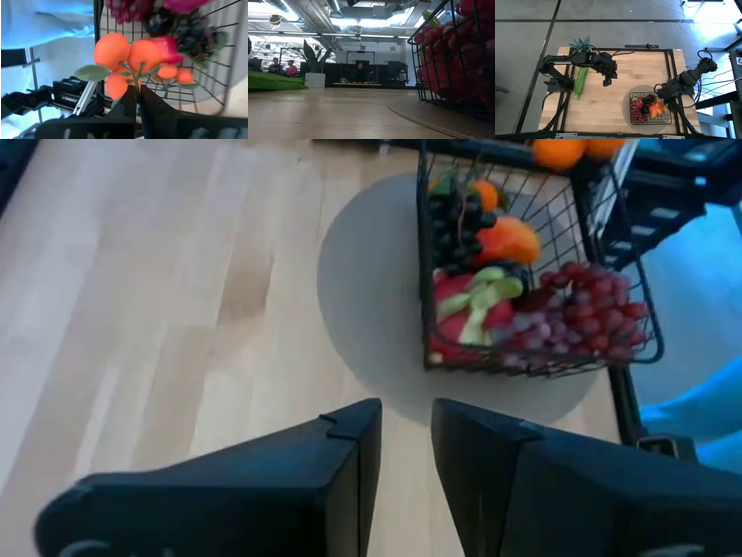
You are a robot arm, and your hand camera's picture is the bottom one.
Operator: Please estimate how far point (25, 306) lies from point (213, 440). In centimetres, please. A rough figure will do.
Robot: 24 centimetres
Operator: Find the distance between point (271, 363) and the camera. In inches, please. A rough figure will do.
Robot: 16 inches
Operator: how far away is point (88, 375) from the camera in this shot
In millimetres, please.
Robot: 360 millimetres
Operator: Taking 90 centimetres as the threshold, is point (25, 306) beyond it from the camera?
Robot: No
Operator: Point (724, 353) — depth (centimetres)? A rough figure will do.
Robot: 155 centimetres
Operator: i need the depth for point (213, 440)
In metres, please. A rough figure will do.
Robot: 0.36 metres
